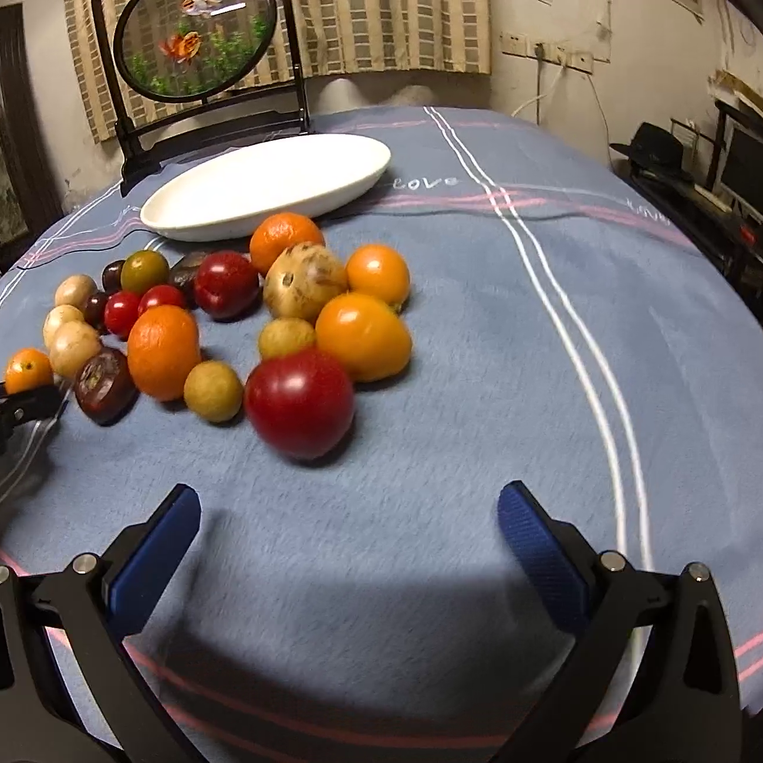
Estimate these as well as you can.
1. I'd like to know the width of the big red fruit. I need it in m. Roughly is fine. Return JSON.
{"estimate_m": 0.04}
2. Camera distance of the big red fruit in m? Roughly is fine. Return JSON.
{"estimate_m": 0.12}
